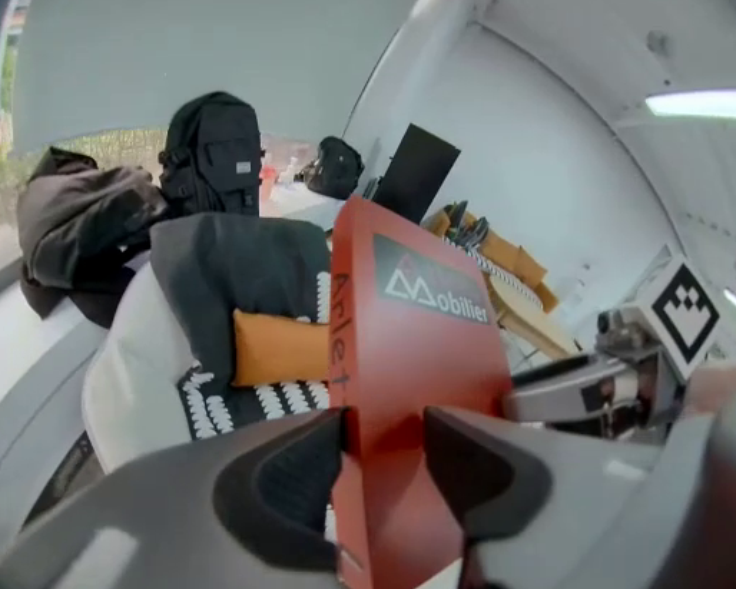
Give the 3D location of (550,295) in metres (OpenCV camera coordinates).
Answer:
(2.236, 0.000, 2.142)

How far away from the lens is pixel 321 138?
1220mm

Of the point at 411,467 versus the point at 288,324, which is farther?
the point at 288,324

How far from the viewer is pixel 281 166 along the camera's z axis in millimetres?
1078

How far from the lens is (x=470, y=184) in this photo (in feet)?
7.221

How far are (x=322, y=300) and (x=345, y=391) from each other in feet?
1.718

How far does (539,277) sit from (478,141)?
1.848m

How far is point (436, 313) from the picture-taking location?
12.4cm

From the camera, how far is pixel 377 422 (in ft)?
0.301

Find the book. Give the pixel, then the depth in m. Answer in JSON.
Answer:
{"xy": [417, 344], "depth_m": 0.112}

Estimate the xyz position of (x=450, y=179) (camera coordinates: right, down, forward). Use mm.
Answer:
(939, -1344, 2243)

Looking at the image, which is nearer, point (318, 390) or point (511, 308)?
point (318, 390)

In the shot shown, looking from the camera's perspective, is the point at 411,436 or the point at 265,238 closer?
the point at 411,436

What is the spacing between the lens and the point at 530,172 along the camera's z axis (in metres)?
1.925

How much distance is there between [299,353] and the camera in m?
0.507

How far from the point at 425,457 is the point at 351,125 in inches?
74.40

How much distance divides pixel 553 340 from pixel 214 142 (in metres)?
1.916

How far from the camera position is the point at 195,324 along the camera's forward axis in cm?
36.7
